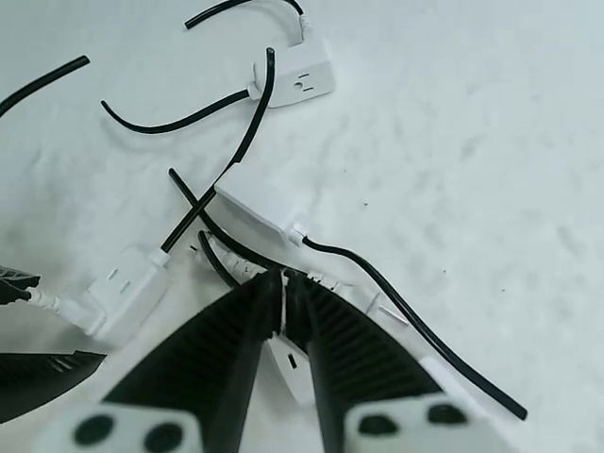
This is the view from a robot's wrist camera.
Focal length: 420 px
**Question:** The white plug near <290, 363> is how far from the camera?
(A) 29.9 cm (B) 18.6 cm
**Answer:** (B)

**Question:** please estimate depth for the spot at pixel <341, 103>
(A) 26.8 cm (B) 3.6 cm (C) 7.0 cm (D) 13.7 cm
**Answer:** (A)

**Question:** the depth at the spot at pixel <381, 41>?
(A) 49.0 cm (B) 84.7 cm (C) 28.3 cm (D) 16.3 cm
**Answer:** (C)

